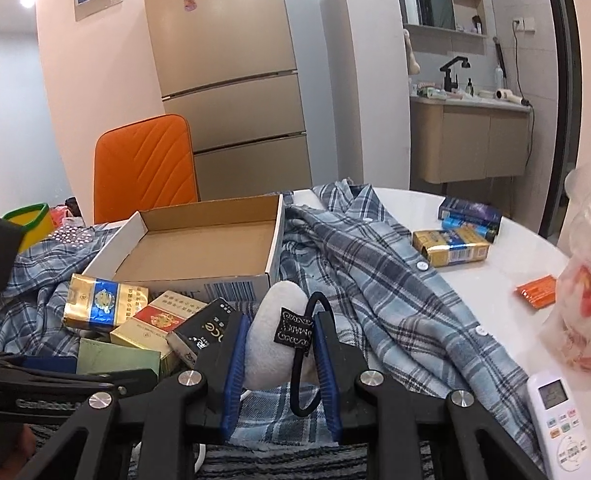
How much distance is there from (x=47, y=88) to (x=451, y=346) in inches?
83.73

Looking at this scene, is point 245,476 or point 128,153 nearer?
point 245,476

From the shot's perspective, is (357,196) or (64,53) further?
(64,53)

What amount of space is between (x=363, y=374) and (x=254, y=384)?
0.158 feet

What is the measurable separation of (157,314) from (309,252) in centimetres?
19.3

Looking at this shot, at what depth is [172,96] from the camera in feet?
3.159

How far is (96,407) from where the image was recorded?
0.054 metres

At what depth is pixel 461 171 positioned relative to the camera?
1327mm

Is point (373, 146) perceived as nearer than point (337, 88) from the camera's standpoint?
Yes

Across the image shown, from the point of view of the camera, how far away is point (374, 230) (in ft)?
1.138

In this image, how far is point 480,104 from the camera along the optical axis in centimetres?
114.0

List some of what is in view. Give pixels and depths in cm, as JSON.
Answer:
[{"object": "black label", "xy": [295, 331], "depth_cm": 10.7}]

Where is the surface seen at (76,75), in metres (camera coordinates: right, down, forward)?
(-1.240, -0.953, 1.200)

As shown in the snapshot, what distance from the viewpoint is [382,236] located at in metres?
0.337

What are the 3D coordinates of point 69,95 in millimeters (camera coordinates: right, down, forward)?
(-1305, -858, 1245)

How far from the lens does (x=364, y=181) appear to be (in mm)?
1311

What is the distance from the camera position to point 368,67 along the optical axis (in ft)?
3.474

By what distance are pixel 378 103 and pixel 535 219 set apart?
1311mm
